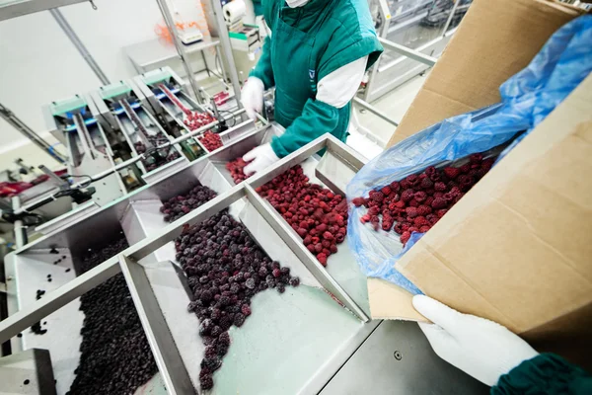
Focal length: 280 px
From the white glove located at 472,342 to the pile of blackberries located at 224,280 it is 23 inches.
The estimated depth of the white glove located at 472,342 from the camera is 18 inches.
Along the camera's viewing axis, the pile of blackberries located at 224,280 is 30 inches out.
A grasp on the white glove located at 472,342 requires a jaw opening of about 4 inches.
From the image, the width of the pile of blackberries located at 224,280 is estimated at 12 inches.
